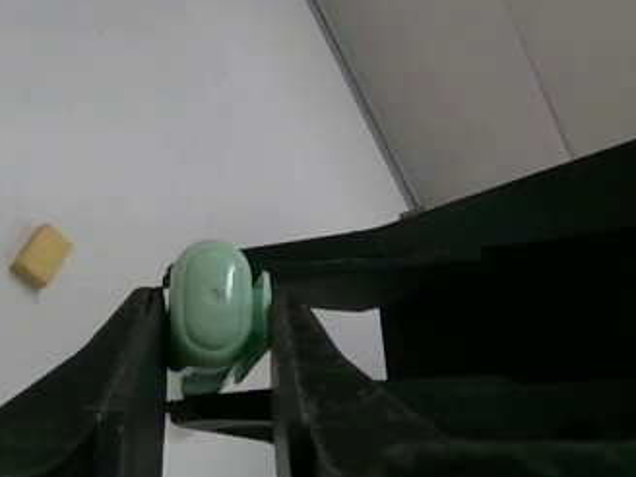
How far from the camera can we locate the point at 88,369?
9.8cm

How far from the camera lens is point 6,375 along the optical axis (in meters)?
0.405

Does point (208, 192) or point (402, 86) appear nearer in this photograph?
point (208, 192)

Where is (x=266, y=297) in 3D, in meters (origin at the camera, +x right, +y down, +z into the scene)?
(-0.010, 0.012, 0.152)

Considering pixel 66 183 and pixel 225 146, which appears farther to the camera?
pixel 225 146

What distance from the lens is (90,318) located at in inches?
18.02

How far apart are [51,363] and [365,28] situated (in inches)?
21.34

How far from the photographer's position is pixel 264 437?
16.3cm

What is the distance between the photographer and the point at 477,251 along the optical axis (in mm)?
165

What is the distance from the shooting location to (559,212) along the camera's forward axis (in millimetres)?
167

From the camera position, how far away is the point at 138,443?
0.338ft

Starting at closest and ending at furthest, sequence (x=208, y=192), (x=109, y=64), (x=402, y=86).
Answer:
(x=109, y=64)
(x=208, y=192)
(x=402, y=86)

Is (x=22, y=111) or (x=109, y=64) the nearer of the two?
(x=22, y=111)

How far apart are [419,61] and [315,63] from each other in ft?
0.444

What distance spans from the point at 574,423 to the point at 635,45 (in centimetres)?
66.5

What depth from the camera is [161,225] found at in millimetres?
526

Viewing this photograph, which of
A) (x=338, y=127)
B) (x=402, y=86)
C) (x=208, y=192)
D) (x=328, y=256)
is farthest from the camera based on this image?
(x=402, y=86)

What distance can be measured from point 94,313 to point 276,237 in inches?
7.85

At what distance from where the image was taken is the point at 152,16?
57.3 cm

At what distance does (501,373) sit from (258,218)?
1.424ft

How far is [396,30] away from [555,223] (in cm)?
68.8

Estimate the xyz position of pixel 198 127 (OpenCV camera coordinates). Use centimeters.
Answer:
(-9.3, -8.7, 58.4)

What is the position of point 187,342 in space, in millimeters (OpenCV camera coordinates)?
(-25, 20, 142)
